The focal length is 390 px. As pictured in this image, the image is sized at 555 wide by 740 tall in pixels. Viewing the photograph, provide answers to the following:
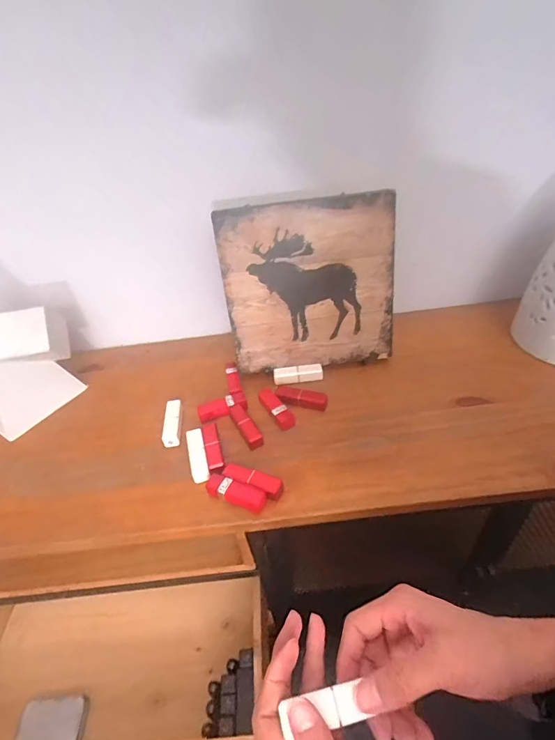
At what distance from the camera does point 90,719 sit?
0.57 metres

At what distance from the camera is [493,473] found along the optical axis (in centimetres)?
48.2

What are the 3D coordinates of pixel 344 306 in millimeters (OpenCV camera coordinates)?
(103, -98, 604)

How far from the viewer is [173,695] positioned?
58.5 centimetres

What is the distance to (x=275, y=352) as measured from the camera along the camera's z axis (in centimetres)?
63.5

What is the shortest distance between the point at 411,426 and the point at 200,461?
29.4cm

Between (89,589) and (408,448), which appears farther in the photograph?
(89,589)

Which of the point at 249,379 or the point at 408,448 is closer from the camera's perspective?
the point at 408,448

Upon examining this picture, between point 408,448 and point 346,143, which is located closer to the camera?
point 408,448

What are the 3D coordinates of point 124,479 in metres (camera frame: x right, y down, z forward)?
(-0.203, 0.144, 0.518)

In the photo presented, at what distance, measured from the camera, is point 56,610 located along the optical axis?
0.69 m

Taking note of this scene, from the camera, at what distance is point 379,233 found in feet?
1.85

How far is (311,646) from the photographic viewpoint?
1.004ft

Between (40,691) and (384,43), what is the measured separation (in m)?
1.12

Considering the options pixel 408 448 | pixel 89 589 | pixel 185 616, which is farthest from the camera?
pixel 185 616

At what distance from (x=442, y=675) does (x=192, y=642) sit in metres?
0.51

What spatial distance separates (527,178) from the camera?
0.67 m

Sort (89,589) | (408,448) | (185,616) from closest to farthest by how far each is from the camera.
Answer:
(408,448)
(89,589)
(185,616)

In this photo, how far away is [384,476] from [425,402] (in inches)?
5.93

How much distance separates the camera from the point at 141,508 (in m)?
0.48

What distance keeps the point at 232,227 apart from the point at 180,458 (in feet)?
1.08

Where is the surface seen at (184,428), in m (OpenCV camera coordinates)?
(-0.137, 0.087, 0.575)

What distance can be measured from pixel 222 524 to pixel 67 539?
0.18 metres
